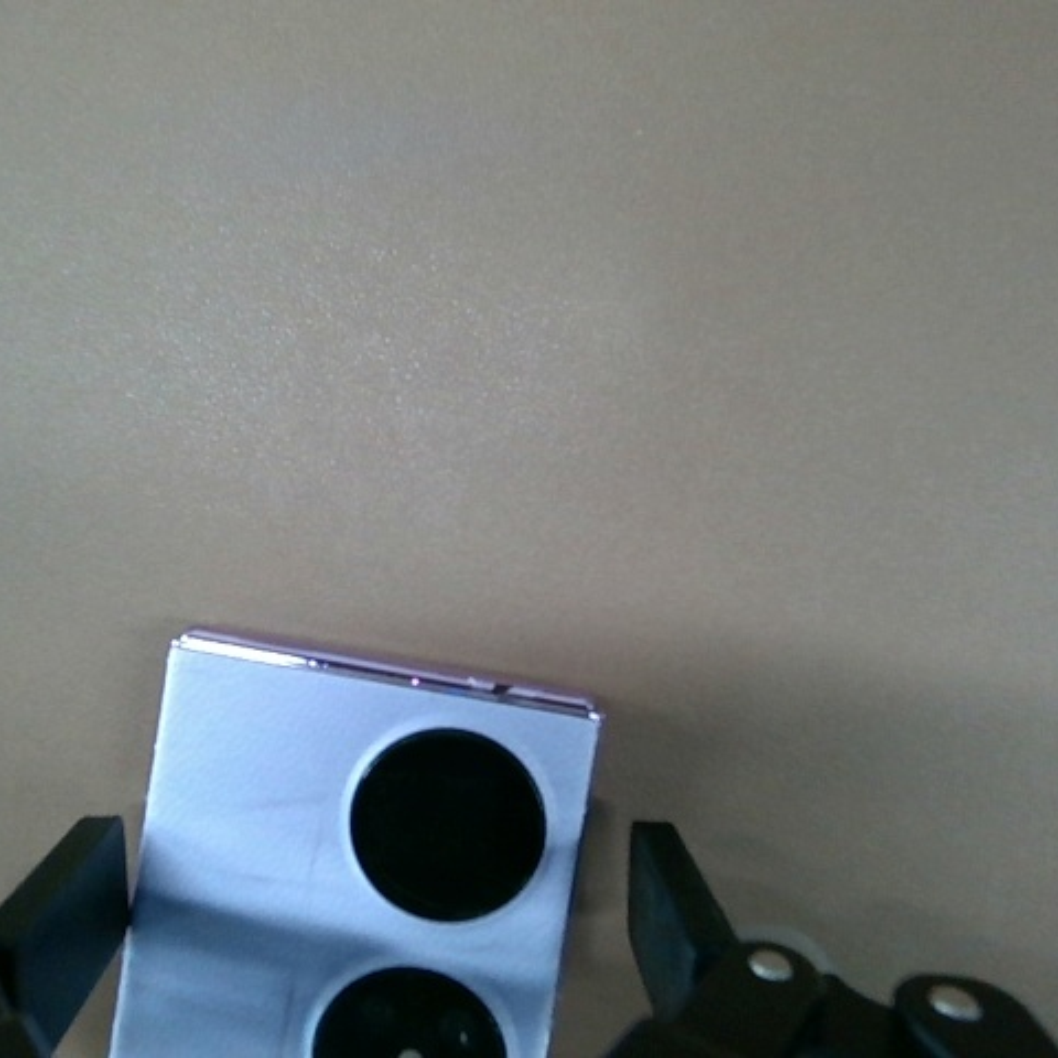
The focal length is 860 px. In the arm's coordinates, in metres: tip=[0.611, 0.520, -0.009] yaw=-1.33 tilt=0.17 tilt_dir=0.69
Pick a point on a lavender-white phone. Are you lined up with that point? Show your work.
Lavender-white phone: at (364, 847)
Where the gripper would land: (387, 843)
Error right in the picture ≈ -0.001 m
Error up in the picture ≈ 0.006 m
Picture right, in the arm's axes = (cos(yaw), sin(yaw)) = (cos(-1.33), sin(-1.33)) = (0.238, -0.971)
Picture up, in the arm's axes = (-sin(yaw), cos(yaw)) = (0.971, 0.238)
Move = error right × picture right + error up × picture up = -0.001 × (0.238, -0.971) + 0.006 × (0.971, 0.238) = (0.006, 0.002) m
New position = tip + move = (0.611, 0.520) + (0.006, 0.002) = (0.617, 0.522) m
Length of the move = √(0.006² + 0.002²) = 0.006 m
Lined up (within 0.02 m)? 0.006 < 0.02, so yes
